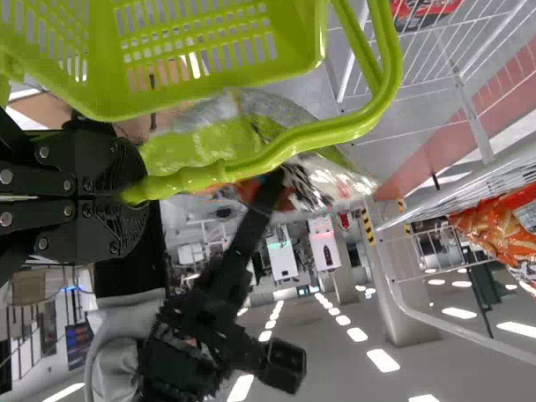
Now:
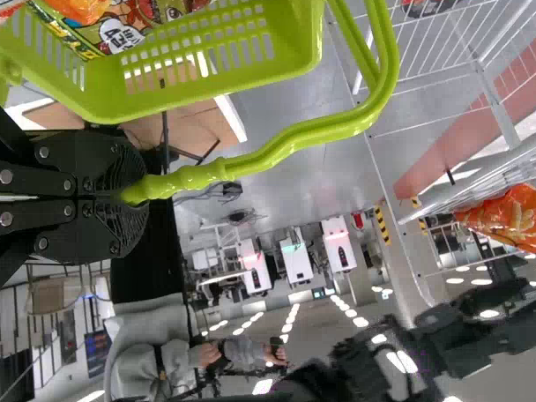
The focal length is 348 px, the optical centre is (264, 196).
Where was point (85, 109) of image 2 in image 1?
moved
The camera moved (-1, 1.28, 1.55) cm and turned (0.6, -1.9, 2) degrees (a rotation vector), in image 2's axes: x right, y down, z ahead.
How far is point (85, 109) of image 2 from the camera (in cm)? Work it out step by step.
In image 1: it moved, so can't triangulate
Estimated depth ≈ 36.3 cm
